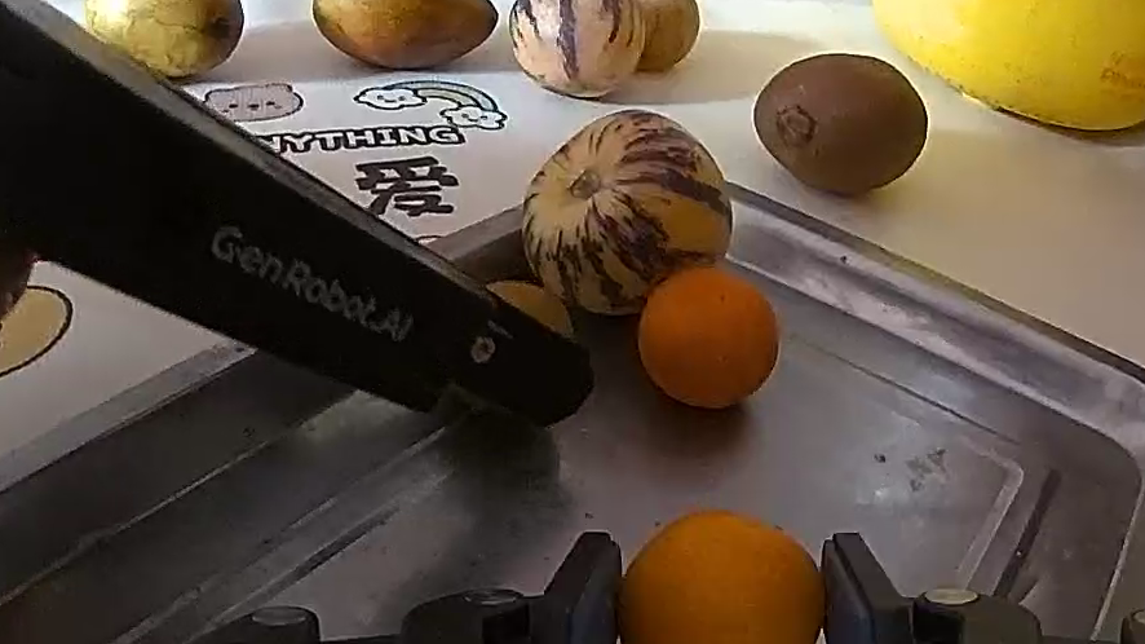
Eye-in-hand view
Within the frame, could more equal-width items be lined up side by side to the left of the yellow bowl @ x=1035, y=31 than to its right?
yes
Which half of the picture (left or right) would you mask so that the part of the metal tray @ x=993, y=451 disappears?
right
A rope from the camera is just long enough to reach the orange @ x=720, y=609. Would it reach the striped melon @ x=627, y=207 too?
no
